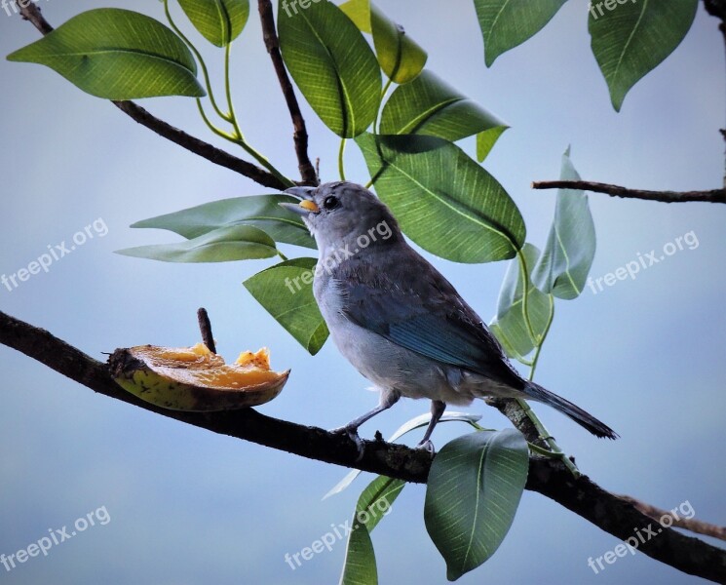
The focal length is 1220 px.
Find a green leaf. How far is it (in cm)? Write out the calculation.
Position in the image: (117, 55)
Endpoints: (12, 53), (195, 68)
Apparent span = sqrt((195 - 12)**2 + (68 - 53)**2) = 184 px
Physical span ~ 7.7 cm
Distance from the camera = focal length * physical span / apparent span = 1220 * 7.7 / 184 = 51.1 cm
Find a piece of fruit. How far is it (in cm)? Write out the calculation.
Position in the image: (196, 376)
Endpoints: (110, 369), (284, 384)
Apparent span = sqrt((284 - 110)**2 + (384 - 369)**2) = 175 px
Physical span ~ 6.5 cm
Distance from the camera = focal length * physical span / apparent span = 1220 * 6.5 / 175 = 45.3 cm
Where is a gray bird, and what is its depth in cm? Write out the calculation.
Position in the image: (403, 314)
Endpoints: (286, 191), (608, 437)
Apparent span = sqrt((608 - 286)**2 + (437 - 191)**2) = 405 px
Physical span ~ 18.5 cm
Distance from the camera = focal length * physical span / apparent span = 1220 * 18.5 / 405 = 55.7 cm
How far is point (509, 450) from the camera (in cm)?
47.8
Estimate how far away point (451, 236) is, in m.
0.536
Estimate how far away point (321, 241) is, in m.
0.594
